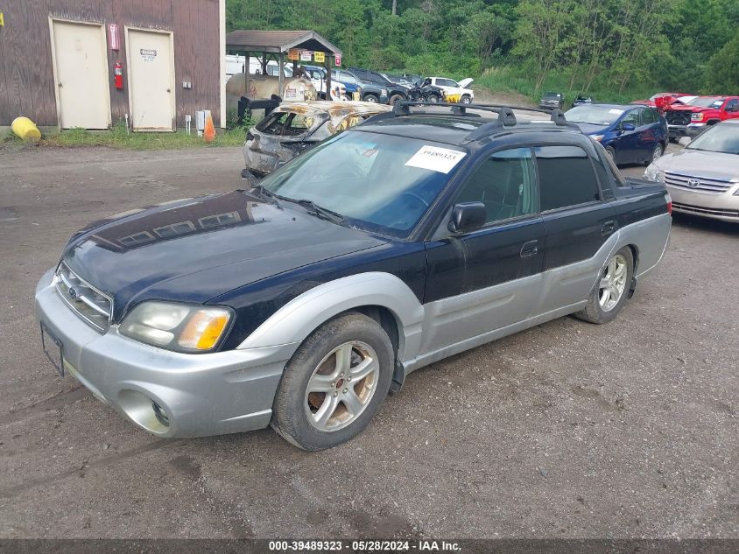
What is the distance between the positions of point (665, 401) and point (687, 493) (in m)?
1.01

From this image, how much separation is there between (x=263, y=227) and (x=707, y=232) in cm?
779

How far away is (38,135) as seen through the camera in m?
13.0

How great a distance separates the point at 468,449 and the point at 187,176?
8840 millimetres

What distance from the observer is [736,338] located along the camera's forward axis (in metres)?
5.12

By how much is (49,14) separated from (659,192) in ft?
43.1

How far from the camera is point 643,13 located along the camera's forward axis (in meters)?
44.8

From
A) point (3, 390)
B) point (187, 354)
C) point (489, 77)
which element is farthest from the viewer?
point (489, 77)

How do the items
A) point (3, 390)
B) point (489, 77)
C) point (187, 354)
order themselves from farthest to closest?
1. point (489, 77)
2. point (3, 390)
3. point (187, 354)

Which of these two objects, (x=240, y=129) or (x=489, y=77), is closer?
(x=240, y=129)

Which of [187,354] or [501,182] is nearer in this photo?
[187,354]

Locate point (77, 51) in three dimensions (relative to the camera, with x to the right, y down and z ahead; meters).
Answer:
(-6.54, -5.06, 13.82)

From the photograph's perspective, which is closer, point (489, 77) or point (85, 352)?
point (85, 352)

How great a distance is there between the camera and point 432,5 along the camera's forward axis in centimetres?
5991

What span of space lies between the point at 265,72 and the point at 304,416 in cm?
2071

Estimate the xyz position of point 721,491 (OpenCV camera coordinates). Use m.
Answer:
(1.78, 1.08, 3.12)

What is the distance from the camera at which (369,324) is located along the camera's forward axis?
10.4 ft

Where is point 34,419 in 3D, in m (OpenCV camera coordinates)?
(-1.81, 0.77, 3.33)

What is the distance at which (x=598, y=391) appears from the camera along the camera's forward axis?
4.08 m

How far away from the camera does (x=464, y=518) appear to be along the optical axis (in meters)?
2.81

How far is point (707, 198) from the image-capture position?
855 cm

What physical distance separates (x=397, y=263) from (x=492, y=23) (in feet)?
193

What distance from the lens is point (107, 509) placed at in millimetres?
2704
